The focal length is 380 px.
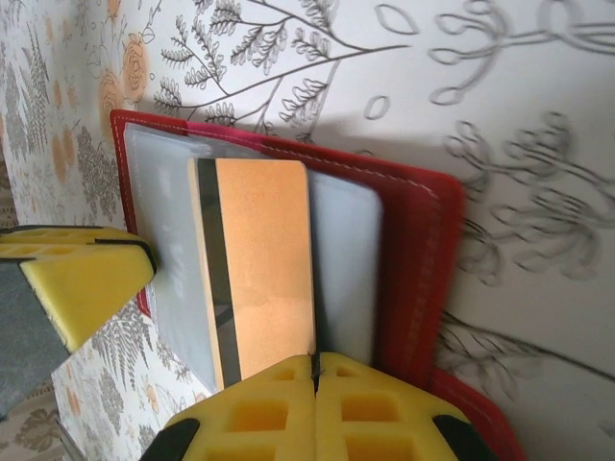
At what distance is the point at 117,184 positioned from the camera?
0.211 metres

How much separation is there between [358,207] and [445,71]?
30 millimetres

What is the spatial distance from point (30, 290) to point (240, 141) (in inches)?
3.38

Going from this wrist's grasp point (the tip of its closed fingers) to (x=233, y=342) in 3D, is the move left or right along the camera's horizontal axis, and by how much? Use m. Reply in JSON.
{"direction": "left", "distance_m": 0.025}

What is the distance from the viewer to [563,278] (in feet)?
0.200

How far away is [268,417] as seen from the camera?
72mm

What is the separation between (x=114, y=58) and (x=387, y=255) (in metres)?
0.180

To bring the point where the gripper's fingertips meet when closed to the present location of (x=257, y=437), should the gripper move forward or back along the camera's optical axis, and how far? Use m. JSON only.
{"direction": "back", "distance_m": 0.035}

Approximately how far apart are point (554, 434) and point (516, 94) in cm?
6.0

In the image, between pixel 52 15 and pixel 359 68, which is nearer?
pixel 359 68

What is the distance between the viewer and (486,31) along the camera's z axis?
0.208 ft

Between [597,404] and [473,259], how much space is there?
30 millimetres

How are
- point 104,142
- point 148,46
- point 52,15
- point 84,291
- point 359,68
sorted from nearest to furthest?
point 359,68
point 84,291
point 148,46
point 104,142
point 52,15

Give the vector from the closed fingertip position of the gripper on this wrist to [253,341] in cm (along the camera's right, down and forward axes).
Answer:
(-1.7, -0.4, 1.3)

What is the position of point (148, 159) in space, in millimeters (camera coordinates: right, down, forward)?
(-61, -27, 141)

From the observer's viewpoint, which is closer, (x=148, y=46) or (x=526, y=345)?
(x=526, y=345)

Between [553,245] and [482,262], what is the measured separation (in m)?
0.012

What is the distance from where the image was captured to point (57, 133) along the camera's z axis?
0.980 ft

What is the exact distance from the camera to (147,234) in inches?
6.29

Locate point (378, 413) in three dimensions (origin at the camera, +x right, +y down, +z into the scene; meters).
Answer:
(0.013, 0.035, 0.072)

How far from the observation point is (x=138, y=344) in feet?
0.756

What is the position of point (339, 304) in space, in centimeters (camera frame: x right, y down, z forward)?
(0.7, 1.7, 8.6)

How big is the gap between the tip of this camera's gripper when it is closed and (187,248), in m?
0.063

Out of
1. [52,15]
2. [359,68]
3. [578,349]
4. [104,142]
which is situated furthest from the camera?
[52,15]

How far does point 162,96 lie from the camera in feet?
0.505

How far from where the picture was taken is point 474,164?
0.225ft
